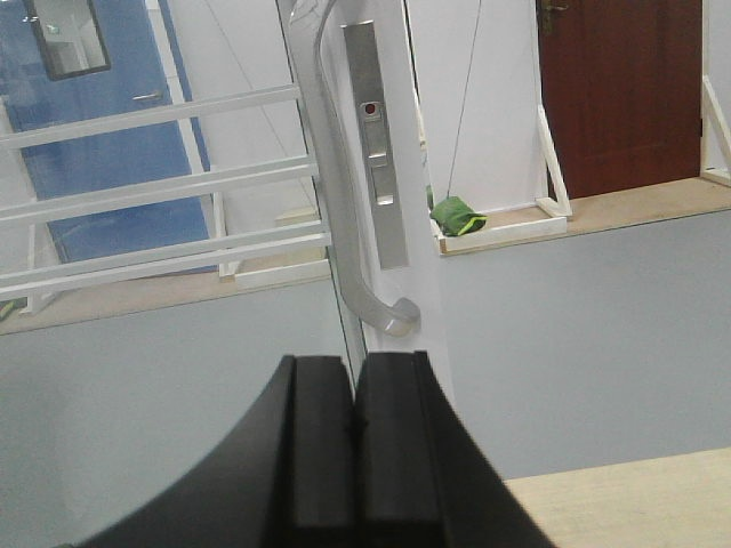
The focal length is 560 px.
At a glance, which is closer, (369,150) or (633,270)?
(369,150)

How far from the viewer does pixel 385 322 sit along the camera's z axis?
53.7cm

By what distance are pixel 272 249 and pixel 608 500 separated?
3.328 ft

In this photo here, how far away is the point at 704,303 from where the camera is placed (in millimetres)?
1854

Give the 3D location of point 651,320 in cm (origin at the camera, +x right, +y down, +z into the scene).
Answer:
(95.3, 23.2, 182.2)

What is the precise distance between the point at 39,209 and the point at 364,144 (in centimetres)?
30.8

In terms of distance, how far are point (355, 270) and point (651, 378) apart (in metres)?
1.35

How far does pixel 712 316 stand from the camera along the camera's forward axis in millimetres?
1771

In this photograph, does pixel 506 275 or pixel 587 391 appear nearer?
pixel 587 391

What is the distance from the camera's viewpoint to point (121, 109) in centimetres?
52.9

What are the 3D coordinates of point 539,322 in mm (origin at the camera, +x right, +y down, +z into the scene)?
(637, 255, 1936)

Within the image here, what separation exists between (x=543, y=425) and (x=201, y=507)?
152.4 cm

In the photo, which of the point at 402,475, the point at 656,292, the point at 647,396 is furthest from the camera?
the point at 656,292

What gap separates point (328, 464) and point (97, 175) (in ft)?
1.69

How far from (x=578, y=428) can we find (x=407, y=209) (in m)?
1.15

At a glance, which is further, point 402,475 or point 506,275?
point 506,275

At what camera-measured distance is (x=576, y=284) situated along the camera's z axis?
2147mm

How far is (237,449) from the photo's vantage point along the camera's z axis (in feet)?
0.28

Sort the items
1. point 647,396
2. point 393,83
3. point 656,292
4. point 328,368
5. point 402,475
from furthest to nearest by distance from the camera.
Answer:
point 656,292 → point 647,396 → point 393,83 → point 328,368 → point 402,475

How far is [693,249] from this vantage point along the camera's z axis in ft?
7.36

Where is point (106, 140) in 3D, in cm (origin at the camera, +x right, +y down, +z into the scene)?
(-21.6, -9.4, 50.5)

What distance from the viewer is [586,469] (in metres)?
1.26

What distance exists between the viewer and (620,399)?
149.3 cm
